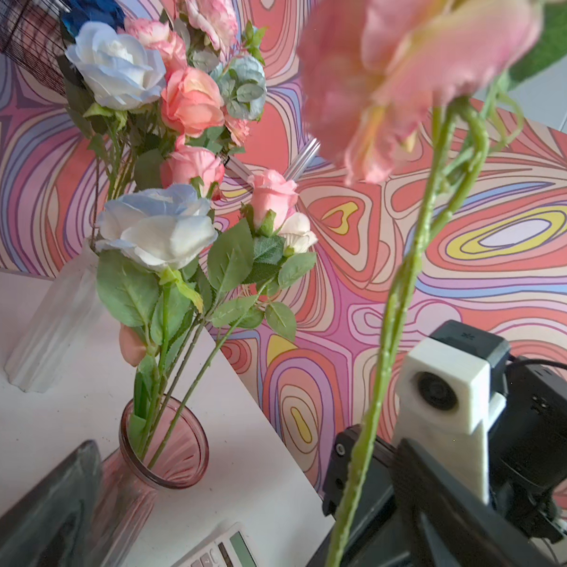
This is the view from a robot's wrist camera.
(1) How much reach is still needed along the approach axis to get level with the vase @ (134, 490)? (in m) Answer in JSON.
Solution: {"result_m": 0.122}
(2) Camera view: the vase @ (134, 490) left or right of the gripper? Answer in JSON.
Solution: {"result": "left"}
